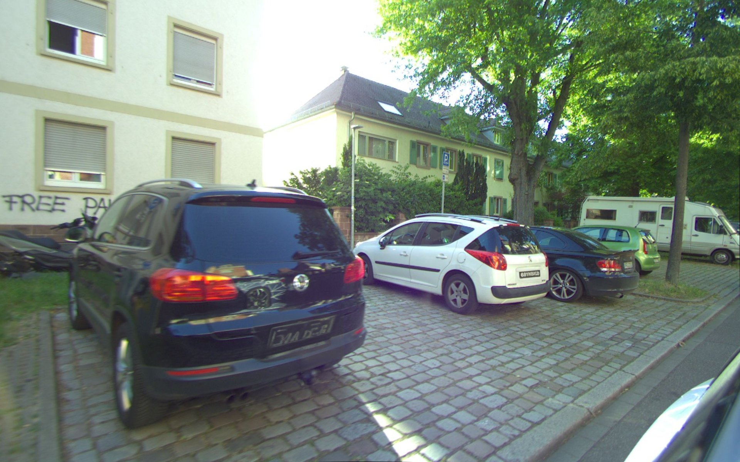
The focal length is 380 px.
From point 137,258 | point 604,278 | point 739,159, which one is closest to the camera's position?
point 137,258

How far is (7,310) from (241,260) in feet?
14.2

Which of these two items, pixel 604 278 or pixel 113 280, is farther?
pixel 604 278

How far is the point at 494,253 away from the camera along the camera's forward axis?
5.59m

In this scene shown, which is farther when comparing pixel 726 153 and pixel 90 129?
pixel 726 153

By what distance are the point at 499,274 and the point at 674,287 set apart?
5.95 m

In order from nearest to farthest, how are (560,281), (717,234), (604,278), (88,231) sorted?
(88,231) → (604,278) → (560,281) → (717,234)

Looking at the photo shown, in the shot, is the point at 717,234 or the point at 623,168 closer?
the point at 717,234

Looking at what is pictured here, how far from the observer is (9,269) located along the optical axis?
661 cm

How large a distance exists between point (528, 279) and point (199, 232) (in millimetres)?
5051

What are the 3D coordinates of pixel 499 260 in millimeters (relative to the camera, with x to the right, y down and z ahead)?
(1959, 473, 5579)

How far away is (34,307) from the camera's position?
4.88 m

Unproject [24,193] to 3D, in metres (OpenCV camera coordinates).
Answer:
(-7.74, -0.72, 8.69)

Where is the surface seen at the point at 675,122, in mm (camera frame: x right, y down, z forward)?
(8183, -2654, 10086)

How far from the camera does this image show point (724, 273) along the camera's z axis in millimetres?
12776

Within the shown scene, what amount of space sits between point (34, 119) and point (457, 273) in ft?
32.6

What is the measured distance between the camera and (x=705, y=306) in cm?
743

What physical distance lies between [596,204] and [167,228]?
22.6m

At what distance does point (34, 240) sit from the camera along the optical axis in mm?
7011

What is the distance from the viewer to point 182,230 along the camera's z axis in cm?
243

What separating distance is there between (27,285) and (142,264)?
4817mm

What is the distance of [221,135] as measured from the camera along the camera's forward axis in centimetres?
1151

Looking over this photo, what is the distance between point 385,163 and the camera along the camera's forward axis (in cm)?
2133
